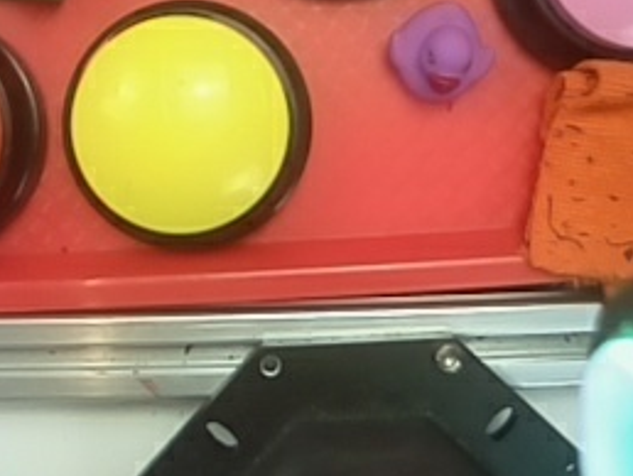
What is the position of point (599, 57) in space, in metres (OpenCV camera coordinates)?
(0.094, -0.059, 0.265)

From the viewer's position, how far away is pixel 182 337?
0.933ft

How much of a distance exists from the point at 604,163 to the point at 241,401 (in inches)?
5.65

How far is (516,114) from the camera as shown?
11.33 inches

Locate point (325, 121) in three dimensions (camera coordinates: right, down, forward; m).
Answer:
(0.003, -0.041, 0.285)

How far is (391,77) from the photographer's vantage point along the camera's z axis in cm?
28.4

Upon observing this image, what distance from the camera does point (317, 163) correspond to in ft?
0.94

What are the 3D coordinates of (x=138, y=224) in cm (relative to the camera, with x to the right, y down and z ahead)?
(-5.7, -0.4, 26.1)

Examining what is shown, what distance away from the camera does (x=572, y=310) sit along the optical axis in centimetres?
28.3

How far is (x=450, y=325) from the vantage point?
0.28 metres

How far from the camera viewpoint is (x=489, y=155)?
0.949ft

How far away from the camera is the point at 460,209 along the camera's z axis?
291 millimetres

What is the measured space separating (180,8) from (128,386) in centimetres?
13.1

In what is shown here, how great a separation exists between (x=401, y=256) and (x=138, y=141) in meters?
0.10

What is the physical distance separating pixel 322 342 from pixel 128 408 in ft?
0.24

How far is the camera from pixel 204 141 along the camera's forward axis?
0.827 ft

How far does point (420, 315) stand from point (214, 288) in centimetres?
7.1

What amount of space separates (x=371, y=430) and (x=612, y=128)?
0.13 meters
